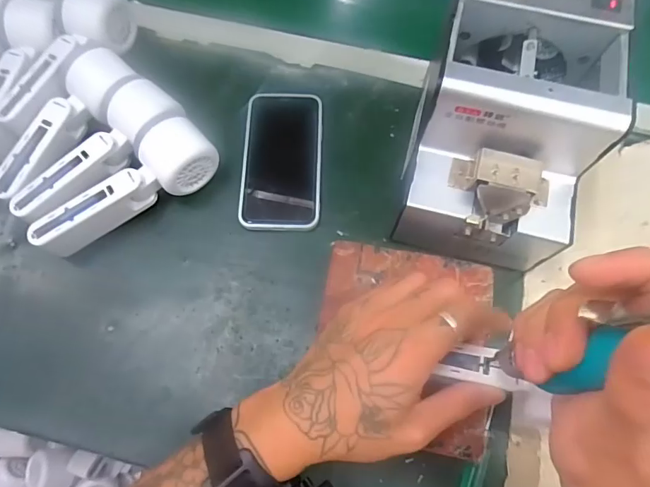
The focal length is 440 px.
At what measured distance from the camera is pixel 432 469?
0.339 metres

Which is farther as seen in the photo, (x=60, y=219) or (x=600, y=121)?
(x=60, y=219)

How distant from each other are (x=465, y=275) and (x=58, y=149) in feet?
1.219

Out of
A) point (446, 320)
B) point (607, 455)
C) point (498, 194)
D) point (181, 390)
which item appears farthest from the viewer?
point (181, 390)

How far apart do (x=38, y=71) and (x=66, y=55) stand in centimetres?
3.0

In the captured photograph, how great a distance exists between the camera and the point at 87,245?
0.396 metres

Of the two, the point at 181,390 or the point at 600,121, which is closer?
the point at 600,121

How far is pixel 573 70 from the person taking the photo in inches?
13.73

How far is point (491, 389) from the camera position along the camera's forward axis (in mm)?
288

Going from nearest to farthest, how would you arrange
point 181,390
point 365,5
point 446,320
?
point 446,320 < point 181,390 < point 365,5

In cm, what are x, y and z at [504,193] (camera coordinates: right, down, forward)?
(12.8, -3.6, 31.7)

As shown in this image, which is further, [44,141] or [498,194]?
[44,141]

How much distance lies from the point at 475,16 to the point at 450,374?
259 millimetres

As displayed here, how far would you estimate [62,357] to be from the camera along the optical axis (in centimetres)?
36.2

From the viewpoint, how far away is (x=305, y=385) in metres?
0.275

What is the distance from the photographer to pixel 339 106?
45.3 centimetres

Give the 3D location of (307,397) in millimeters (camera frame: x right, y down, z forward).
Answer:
(-11, 94, 269)

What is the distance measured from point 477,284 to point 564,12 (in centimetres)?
20.5

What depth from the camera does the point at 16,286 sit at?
384 mm

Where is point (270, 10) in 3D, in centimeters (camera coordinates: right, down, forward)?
(-18.2, -76.8, 145.4)

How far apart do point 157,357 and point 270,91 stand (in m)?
0.280

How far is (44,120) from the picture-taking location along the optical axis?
0.388 metres

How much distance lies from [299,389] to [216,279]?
15.0 centimetres
